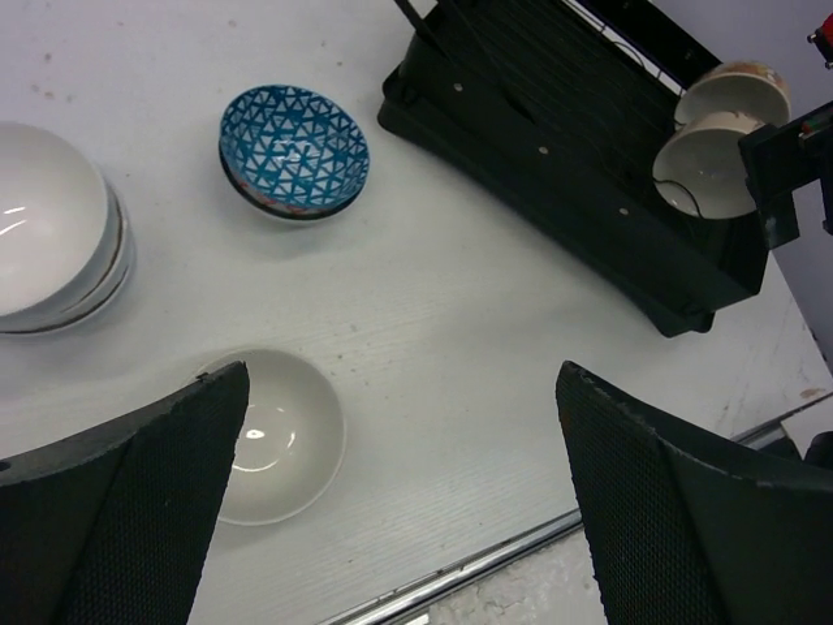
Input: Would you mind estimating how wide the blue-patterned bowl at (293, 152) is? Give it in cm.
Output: ~11.6 centimeters
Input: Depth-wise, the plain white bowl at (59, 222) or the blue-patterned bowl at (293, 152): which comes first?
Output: the plain white bowl
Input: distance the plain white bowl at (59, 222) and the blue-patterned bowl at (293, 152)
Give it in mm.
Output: ~199 millimeters
